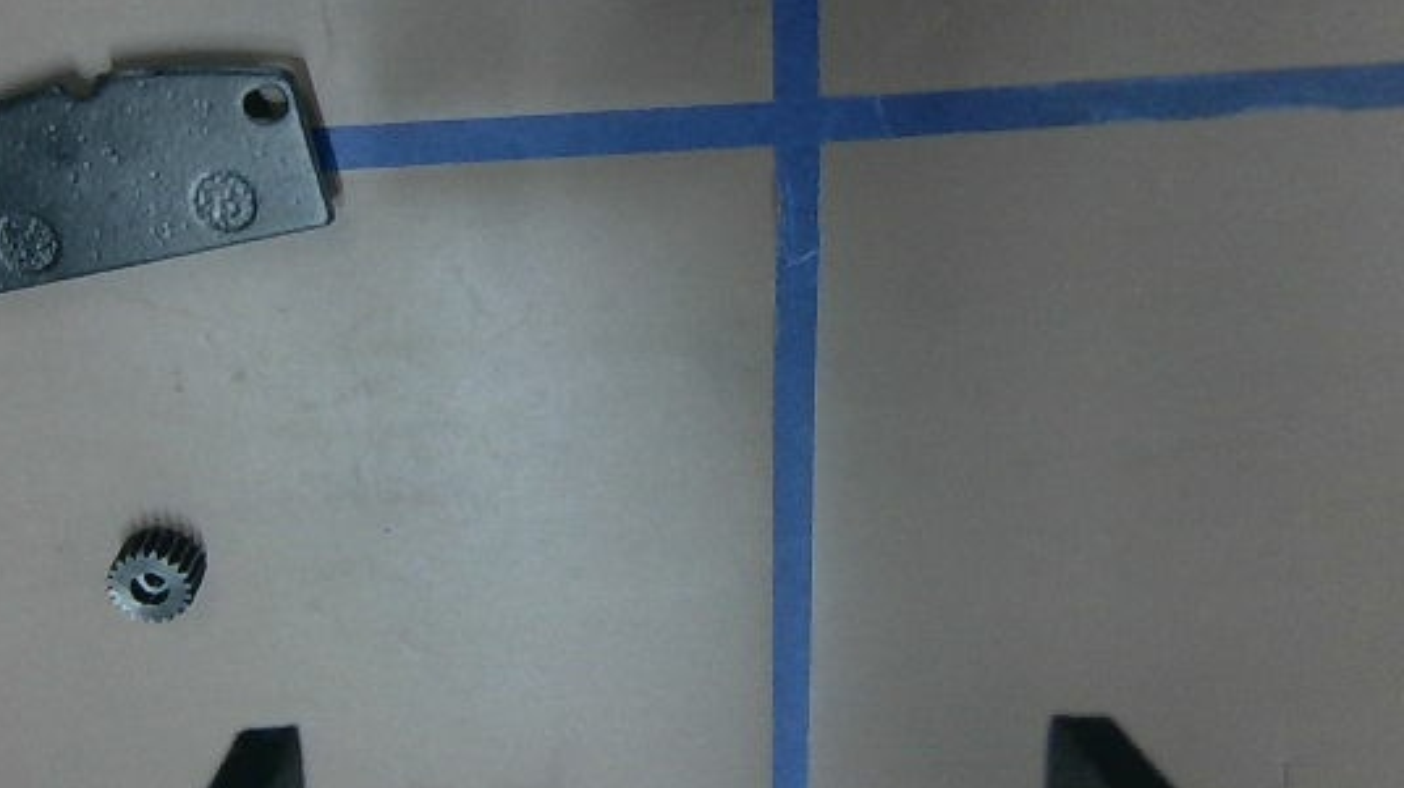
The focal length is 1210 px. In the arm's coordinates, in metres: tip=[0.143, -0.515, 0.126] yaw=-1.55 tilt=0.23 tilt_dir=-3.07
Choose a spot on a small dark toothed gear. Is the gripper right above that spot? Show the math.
Small dark toothed gear: at (155, 577)
Going straight down, the gripper lands at: (619, 363)
Error right in the picture ≈ -0.117 m
Error up in the picture ≈ -0.055 m
Picture right, in the arm's axes = (cos(yaw), sin(yaw)) = (cos(-1.55), sin(-1.55)) = (0.021, -1.000)
Picture up, in the arm's axes = (-sin(yaw), cos(yaw)) = (1.000, 0.021)
Move = error right * picture right + error up * picture up = -0.117 * (0.021, -1.000) + (-0.055) * (1.000, 0.021) = (-0.057, 0.116) m
Target = tip + move = (0.143, -0.515) + (-0.057, 0.116) = (0.086, -0.399) m
Distance to move = sqrt((-0.057)^2 + 0.116^2) = 0.129 m
Lined up (within 0.02 m)? 0.129 >= 0.02, so no
